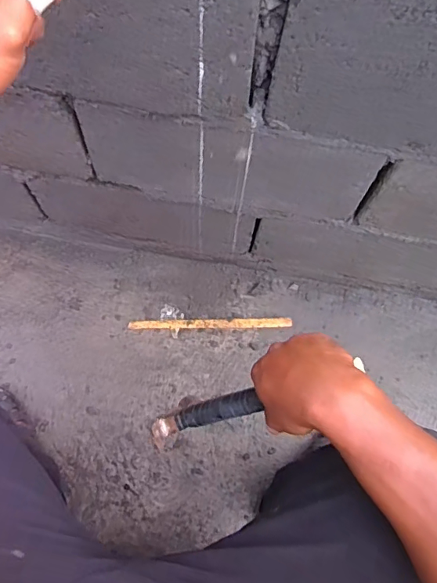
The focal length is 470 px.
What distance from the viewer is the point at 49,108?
597mm

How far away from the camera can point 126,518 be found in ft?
2.825

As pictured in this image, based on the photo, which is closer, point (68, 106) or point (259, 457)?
point (68, 106)

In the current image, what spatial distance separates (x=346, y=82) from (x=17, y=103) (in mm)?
408

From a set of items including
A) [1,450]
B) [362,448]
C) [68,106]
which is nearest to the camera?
[362,448]

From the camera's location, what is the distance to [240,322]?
978 millimetres

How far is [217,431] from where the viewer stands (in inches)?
36.02

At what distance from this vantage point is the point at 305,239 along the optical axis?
0.834 metres

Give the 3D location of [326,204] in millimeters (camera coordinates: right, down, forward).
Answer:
(163, -133, 715)

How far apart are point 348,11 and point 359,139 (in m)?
0.174

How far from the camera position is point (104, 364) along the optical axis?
0.939 metres

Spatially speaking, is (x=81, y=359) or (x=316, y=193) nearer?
(x=316, y=193)

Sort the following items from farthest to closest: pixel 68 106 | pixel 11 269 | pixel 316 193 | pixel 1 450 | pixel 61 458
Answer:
pixel 11 269 > pixel 61 458 > pixel 316 193 > pixel 68 106 > pixel 1 450

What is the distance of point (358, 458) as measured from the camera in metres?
0.364

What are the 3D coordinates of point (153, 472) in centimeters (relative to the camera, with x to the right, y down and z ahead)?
(-12.6, 34.9, 89.1)

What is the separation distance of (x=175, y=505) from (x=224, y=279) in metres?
0.459

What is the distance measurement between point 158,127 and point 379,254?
46.2 centimetres

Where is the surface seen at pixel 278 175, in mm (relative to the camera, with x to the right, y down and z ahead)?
(85, -164, 666)

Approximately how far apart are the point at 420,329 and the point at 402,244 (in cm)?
27.9

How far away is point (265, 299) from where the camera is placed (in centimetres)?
98.6

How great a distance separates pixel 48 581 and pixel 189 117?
52.9 cm

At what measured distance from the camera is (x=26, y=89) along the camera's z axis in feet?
1.875

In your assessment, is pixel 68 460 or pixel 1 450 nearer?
pixel 1 450
